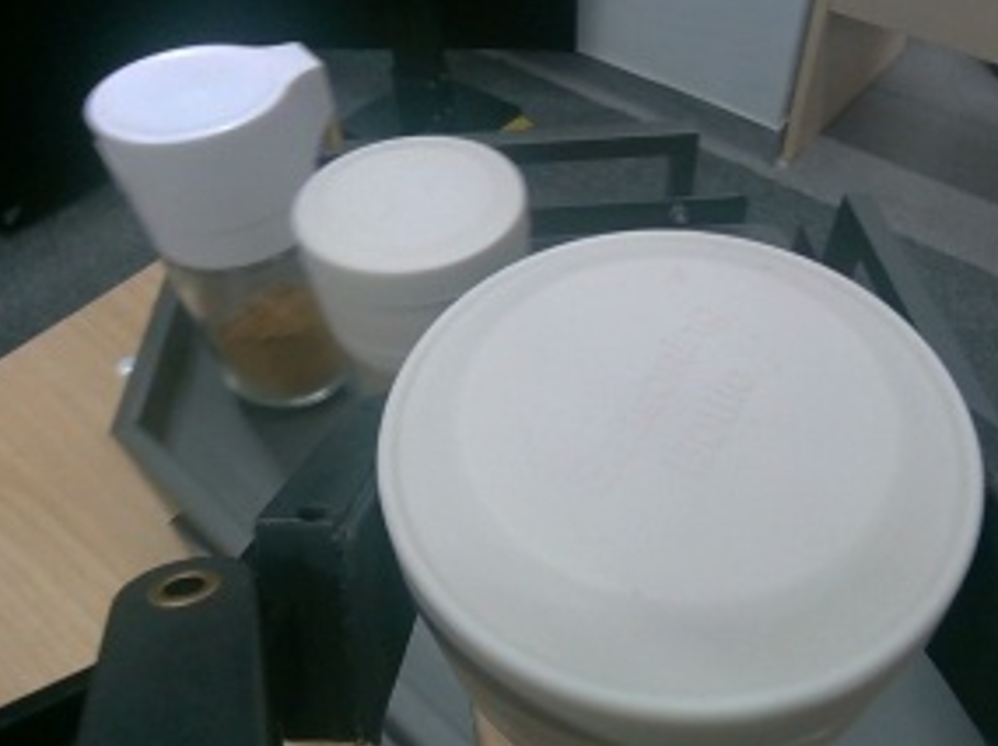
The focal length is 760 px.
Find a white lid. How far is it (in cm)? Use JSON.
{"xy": [677, 474], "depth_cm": 7.2}
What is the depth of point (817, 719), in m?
0.063
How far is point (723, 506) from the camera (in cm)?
7.0
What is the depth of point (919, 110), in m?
1.927
